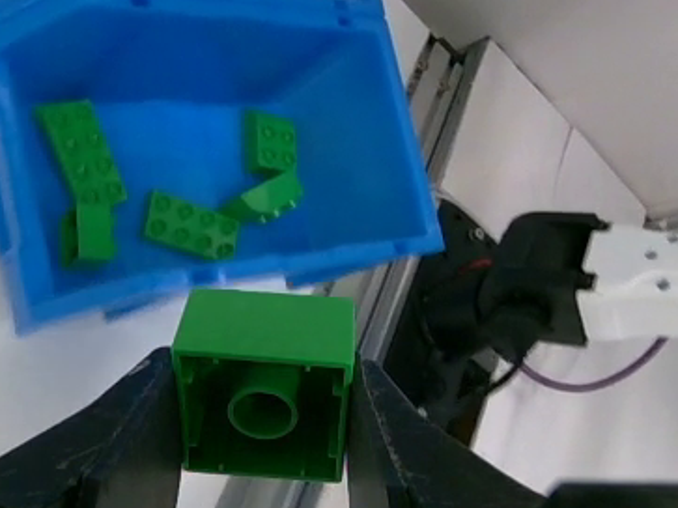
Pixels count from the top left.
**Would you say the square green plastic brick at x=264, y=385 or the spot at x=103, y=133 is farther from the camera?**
spot at x=103, y=133

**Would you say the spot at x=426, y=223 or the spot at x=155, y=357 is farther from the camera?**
spot at x=426, y=223

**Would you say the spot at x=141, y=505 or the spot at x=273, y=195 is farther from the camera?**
spot at x=273, y=195

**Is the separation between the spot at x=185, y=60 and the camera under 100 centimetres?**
Yes

